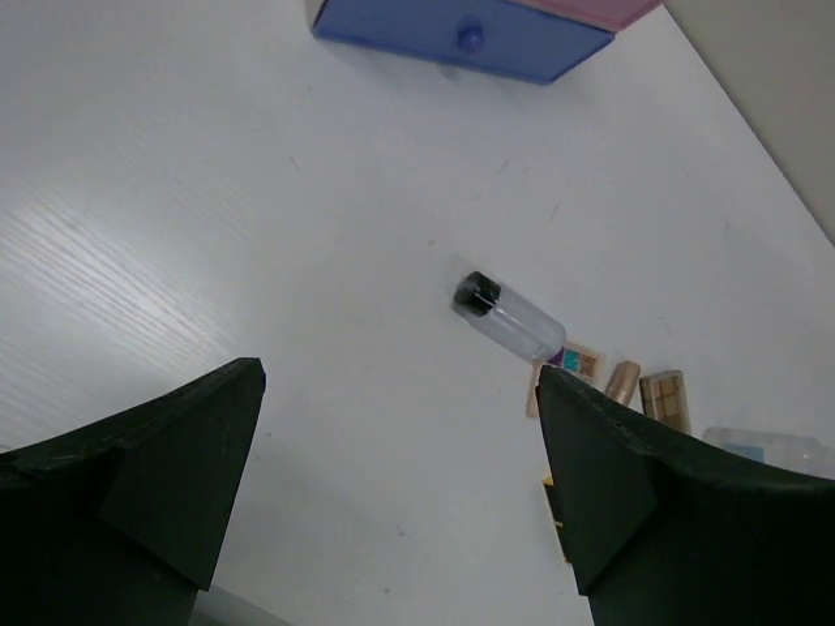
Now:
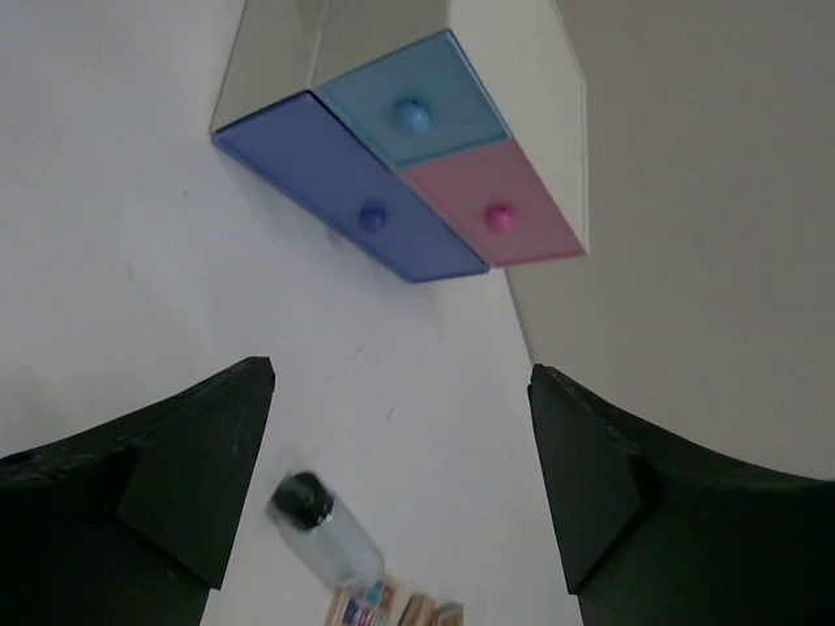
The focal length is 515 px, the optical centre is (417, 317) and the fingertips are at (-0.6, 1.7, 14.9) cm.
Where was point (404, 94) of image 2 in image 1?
out of view
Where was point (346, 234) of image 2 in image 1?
[460, 64]
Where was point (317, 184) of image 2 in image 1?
[408, 31]
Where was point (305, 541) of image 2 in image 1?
[488, 324]
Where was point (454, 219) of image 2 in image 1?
[545, 1]
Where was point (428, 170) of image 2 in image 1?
out of view
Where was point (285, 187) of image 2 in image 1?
[385, 45]
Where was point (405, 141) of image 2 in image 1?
out of view
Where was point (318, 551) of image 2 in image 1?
[501, 330]
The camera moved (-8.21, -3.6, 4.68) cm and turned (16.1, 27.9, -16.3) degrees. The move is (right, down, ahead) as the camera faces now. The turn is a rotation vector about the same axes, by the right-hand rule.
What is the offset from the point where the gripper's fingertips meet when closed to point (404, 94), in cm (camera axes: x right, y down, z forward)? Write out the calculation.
In image 1: out of view, so can't triangulate
Estimated depth: about 25.4 cm
Right of the camera = (x - centre x) * depth / focal length = (404 - 417) * 25.4 / 515 = -0.6 cm
Down from the camera = (y - centre y) * depth / focal length = (94 - 317) * 25.4 / 515 = -11.0 cm
Offset = (right, down, depth) - fingertips = (-0.6, -11.0, 25.4) - (-0.6, 1.7, 14.9) = (0.0, -12.7, 10.5) cm
Is that point where the fingertips would close? no
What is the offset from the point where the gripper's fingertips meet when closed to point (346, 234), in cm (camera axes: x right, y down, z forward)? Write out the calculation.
In image 1: (460, 64)
Lens distortion: small
Without the rotation = (460, 64) rotated by (-16.1, -27.9, 16.3) degrees = (257, 204)
Shift in x = 257 - 346 = -89 px
Pixels from centre = 257 - 417 = -160 px
Depth = (focal length * move right - pixels from centre * move ahead) / shift = (515 * (-8.21) - (-160) * 4.68) / (-89) = (-4228.15 - (-748.8)) / (-89) = -3479.35 / (-89) = 39.1 cm
Right of the camera = (x - centre x) * depth / focal length = (346 - 417) * 39.1 / 515 = -5.4 cm
Down from the camera = (y - centre y) * depth / focal length = (234 - 317) * 39.1 / 515 = -6.3 cm
Offset = (right, down, depth) - fingertips = (-5.4, -6.3, 39.1) - (-0.6, 1.7, 14.9) = (-4.8, -8.0, 24.2) cm
Is that point where the fingertips would close? no
